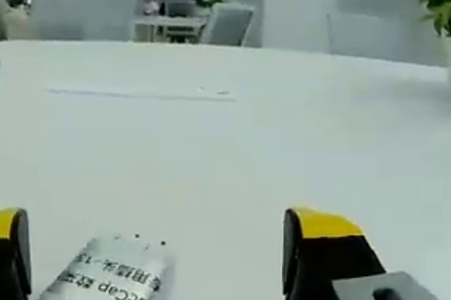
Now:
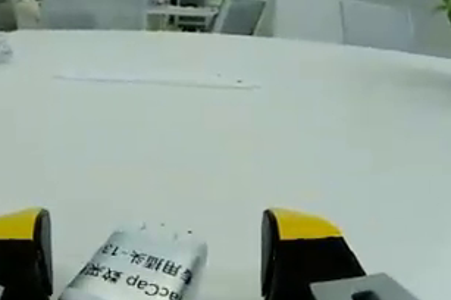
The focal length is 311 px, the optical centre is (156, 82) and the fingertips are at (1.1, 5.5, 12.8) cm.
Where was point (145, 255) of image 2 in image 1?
[117, 263]
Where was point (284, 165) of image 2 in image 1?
[266, 176]
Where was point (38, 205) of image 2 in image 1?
[17, 205]
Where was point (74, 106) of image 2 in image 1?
[59, 118]
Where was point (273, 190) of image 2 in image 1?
[261, 197]
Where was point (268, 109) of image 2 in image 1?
[251, 121]
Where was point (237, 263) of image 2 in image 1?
[206, 274]
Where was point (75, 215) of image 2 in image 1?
[55, 225]
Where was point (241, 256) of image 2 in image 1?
[210, 267]
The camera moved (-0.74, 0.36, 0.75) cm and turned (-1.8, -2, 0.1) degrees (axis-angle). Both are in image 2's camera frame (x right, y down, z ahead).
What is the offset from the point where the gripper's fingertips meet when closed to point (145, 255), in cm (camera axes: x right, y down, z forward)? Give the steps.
In image 1: (117, 263)
Lens distortion: too large to triangulate
Estimated depth ≈ 9.1 cm
Right of the camera ≈ -0.4 cm
Down from the camera ≈ 5.6 cm
From the fingertips = (right, down, depth) - fingertips = (-0.4, 5.6, 9.1) - (1.1, 5.5, 12.8) = (-1.5, 0.1, -3.7) cm
Between the fingers? maybe
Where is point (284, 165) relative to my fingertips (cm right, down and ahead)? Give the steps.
In image 1: (266, 176)
Lens distortion: too large to triangulate
Estimated depth ≈ 23.2 cm
Right of the camera ≈ 10.4 cm
Down from the camera ≈ 6.7 cm
From the fingertips = (right, down, depth) - fingertips = (10.4, 6.7, 23.2) - (1.1, 5.5, 12.8) = (9.3, 1.2, 10.4) cm
Between the fingers? no
